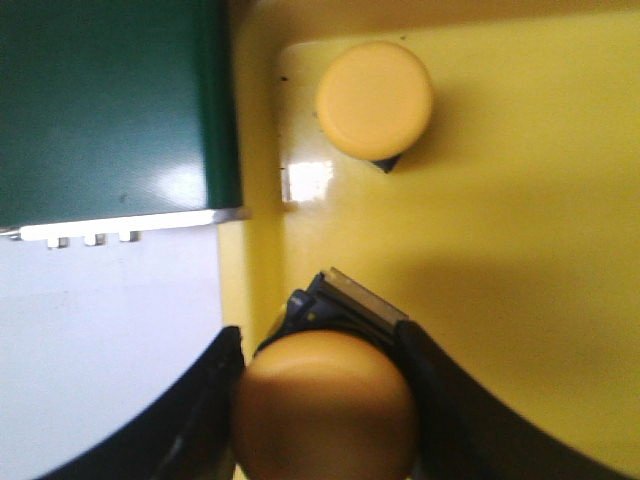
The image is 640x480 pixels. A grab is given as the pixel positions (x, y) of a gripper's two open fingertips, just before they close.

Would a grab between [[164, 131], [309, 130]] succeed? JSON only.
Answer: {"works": false, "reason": "finger_hits_object"}

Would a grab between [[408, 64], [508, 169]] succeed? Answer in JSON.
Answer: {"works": false, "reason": "finger_hits_object"}

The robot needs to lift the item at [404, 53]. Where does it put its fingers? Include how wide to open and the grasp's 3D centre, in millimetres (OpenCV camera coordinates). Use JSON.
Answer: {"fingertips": [[297, 113], [451, 117]], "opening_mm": 59, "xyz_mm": [22, -44, 192]}

